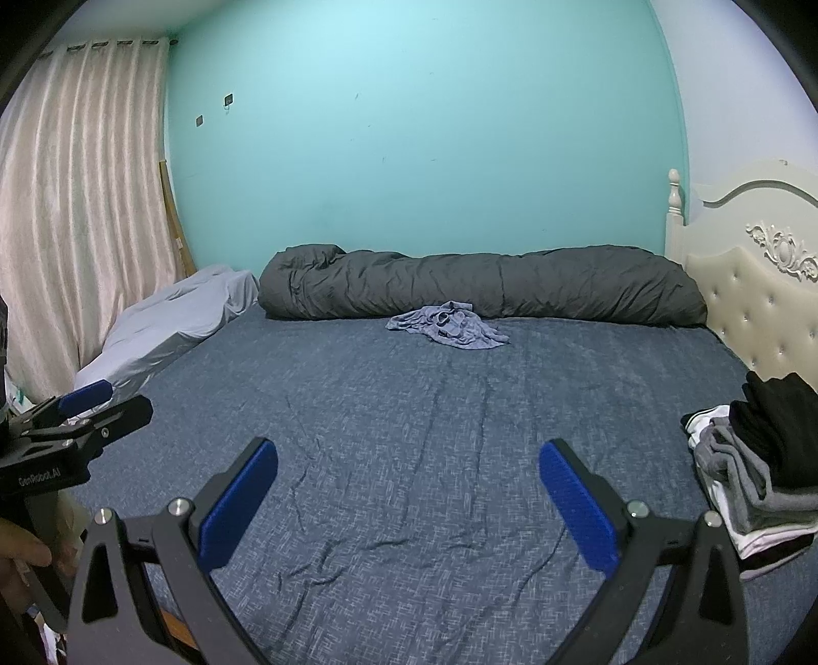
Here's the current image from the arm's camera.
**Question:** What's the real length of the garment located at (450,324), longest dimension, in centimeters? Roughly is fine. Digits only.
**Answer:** 33

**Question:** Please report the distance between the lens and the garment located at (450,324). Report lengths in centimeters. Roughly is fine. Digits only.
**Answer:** 98

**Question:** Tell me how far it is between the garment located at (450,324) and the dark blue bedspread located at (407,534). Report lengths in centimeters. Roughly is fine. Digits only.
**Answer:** 67

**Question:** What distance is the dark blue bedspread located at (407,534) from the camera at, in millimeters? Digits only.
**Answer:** 452

